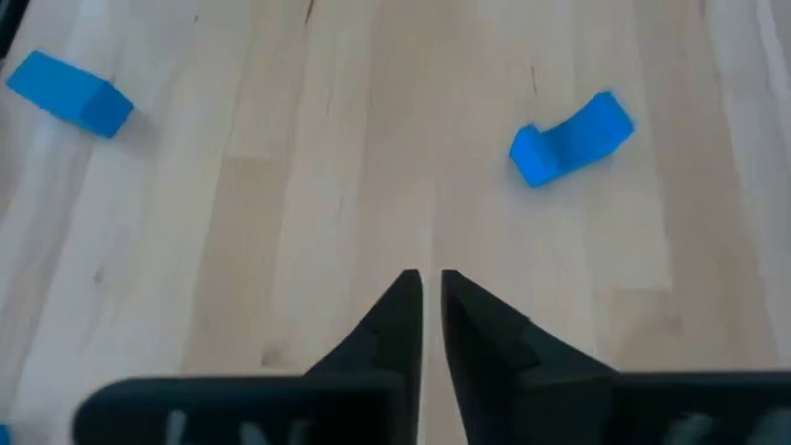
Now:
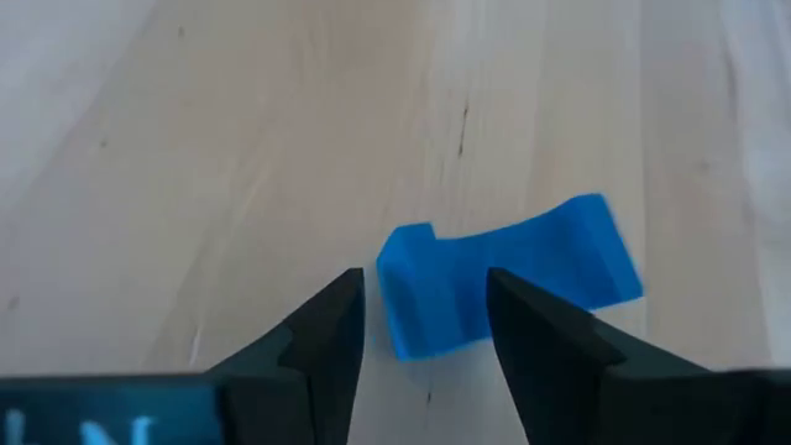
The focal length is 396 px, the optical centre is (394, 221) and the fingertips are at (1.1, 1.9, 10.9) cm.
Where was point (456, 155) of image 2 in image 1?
[533, 92]
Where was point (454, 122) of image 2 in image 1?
[527, 77]
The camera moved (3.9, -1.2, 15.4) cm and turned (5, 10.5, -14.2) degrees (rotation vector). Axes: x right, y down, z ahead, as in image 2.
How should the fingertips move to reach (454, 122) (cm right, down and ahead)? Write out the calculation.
Same point in image 1: (527, 77)
Lens distortion: small, but the shift is too small to rely on once the turn is undone
Estimated depth ≈ 14.2 cm
Right of the camera = (x − centre x) × depth / focal length = (454 − 394) × 14.2 / 396 = 2.2 cm
Down from the camera = (y − centre y) × depth / focal length = (122 − 221) × 14.2 / 396 = -3.5 cm
Offset = (right, down, depth) − fingertips = (2.2, -3.5, 14.2) − (1.1, 1.9, 10.9) = (1.1, -5.4, 3.3) cm
Between the fingers? no
